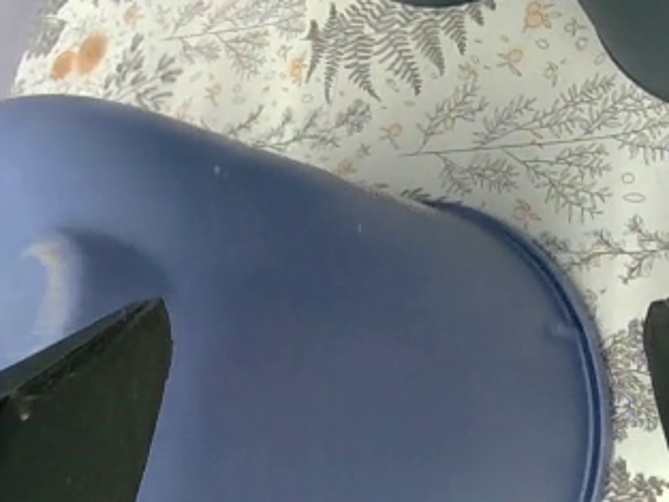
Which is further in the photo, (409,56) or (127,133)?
(409,56)

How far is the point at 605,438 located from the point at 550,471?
0.145 feet

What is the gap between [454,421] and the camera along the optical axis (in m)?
0.310

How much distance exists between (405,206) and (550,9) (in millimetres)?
193

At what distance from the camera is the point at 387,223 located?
32.2 centimetres

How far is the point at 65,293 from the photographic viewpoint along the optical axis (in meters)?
0.220

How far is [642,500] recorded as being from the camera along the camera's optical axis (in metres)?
0.381

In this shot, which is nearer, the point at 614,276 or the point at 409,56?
the point at 614,276

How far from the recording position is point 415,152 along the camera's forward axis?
508 millimetres

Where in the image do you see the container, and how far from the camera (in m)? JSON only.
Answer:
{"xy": [255, 413], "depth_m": 0.241}

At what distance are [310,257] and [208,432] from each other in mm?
68

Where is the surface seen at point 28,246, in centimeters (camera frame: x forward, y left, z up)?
(23.1, 8.1, 0.1)

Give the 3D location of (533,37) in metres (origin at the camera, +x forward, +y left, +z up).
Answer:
(0.475, -0.116, 0.125)

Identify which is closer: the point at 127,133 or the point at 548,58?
the point at 127,133

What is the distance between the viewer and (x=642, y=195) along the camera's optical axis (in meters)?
0.413

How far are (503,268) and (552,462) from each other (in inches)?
3.45

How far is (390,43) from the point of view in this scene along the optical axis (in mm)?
541

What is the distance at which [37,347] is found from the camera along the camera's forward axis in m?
0.219
